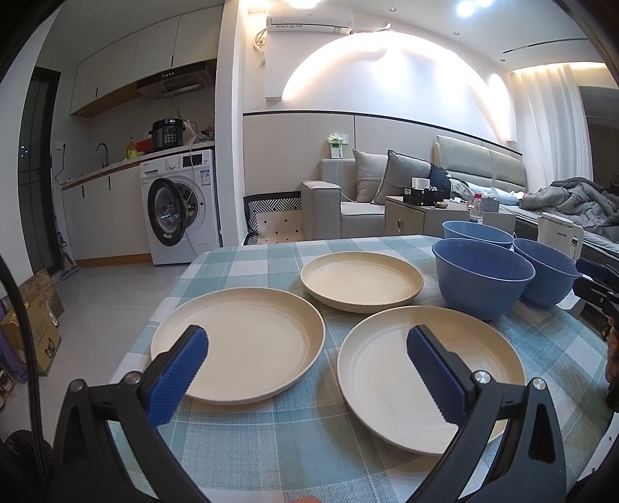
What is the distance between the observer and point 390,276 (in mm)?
401

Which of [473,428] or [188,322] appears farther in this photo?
[188,322]

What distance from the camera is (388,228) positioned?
1.29m

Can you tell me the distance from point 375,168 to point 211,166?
1.28 meters

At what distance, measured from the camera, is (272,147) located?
1985 mm

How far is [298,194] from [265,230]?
461 millimetres

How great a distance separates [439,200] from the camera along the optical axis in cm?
97.8

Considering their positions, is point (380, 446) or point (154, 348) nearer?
point (380, 446)

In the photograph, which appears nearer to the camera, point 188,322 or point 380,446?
point 380,446

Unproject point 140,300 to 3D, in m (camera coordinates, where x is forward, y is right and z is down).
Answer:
(1.184, -1.032, 0.270)

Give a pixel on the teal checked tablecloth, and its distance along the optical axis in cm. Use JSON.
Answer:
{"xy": [240, 445], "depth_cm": 13.7}

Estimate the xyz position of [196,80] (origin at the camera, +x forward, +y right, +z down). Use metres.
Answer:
(1.545, -1.020, -1.614)

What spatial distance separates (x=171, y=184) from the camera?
1.27m

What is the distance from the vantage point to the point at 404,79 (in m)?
1.85

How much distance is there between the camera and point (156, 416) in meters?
0.05

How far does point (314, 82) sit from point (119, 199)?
2.06 meters

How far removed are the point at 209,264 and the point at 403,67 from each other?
2739 millimetres

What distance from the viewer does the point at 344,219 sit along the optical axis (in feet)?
4.90
